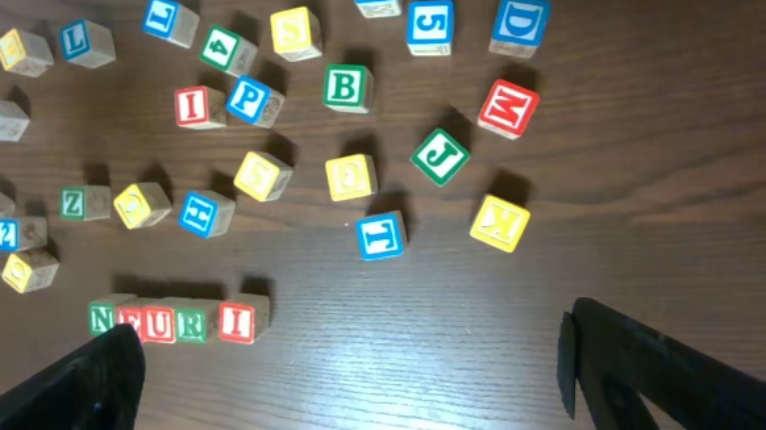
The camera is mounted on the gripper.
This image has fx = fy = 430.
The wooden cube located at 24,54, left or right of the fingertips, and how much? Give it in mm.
Close to 297 mm left.
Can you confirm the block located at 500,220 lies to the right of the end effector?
yep
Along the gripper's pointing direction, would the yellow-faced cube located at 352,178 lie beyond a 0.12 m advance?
yep
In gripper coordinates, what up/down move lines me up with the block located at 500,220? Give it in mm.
The up/down move of the end effector in its own frame that lines it up with the block located at 500,220 is 64 mm down.
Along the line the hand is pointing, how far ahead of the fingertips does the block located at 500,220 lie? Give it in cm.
17.9 cm in the pointing direction.
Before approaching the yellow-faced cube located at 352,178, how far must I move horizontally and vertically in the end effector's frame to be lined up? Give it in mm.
Move the gripper 7 mm right and 49 mm down.
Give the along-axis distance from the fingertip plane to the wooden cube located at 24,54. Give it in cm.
Approximately 33.7 cm.
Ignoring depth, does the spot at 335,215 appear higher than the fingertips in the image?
Yep.
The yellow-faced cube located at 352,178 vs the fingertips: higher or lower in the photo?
In the photo, the yellow-faced cube located at 352,178 appears higher than the fingertips.
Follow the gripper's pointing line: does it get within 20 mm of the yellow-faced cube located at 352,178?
nope
